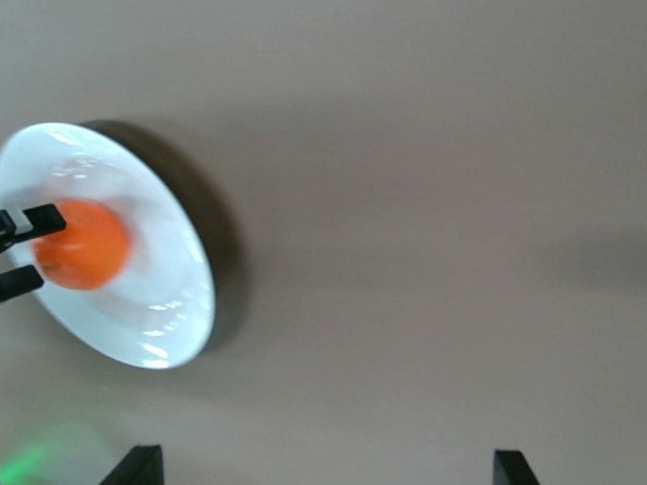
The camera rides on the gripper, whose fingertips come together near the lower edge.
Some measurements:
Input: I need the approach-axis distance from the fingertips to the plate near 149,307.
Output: 334 millimeters
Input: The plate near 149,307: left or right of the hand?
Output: Left
